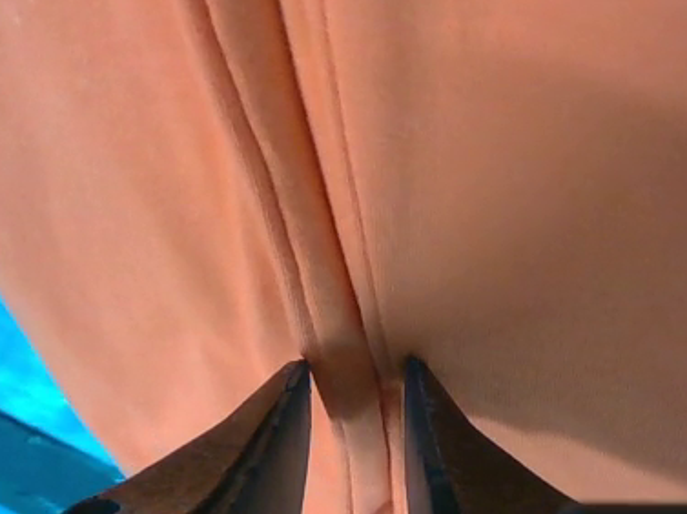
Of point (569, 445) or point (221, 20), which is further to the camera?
point (569, 445)

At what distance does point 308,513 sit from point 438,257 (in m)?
0.103

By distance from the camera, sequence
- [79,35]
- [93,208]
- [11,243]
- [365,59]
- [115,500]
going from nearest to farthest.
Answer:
[115,500] → [365,59] → [79,35] → [93,208] → [11,243]

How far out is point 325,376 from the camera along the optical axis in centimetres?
14.6

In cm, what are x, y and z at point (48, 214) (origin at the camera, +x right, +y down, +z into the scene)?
(-6.5, -0.9, 16.3)

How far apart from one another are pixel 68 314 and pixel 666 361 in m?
0.146

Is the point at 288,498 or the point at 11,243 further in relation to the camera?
the point at 11,243

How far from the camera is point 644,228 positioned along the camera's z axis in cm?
10.0

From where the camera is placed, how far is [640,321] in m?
0.111

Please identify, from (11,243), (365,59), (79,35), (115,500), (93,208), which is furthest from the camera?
(11,243)

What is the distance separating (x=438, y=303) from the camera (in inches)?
4.99

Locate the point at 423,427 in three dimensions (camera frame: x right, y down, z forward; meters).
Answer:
(0.012, 0.025, 0.105)

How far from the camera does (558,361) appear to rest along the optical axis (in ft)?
0.408

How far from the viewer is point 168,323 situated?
170 millimetres

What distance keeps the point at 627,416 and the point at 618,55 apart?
69 mm

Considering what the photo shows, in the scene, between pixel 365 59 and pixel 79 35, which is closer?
pixel 365 59

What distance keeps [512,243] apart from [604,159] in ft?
0.070

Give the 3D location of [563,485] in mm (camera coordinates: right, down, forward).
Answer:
(46, 48, 146)

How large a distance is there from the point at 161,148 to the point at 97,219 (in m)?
0.032

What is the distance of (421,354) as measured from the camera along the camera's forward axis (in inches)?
5.41

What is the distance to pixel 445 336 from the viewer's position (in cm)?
13.2

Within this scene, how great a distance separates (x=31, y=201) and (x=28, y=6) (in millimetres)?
51

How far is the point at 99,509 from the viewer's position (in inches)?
2.94
